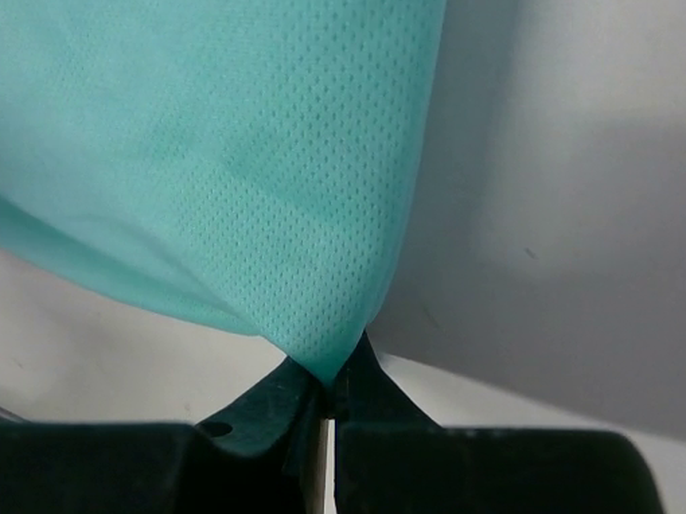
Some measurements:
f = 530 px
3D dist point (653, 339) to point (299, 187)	3 inches
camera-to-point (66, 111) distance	6 inches
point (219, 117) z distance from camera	5 inches
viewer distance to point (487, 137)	4 inches
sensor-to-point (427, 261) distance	5 inches
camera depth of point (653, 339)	4 inches
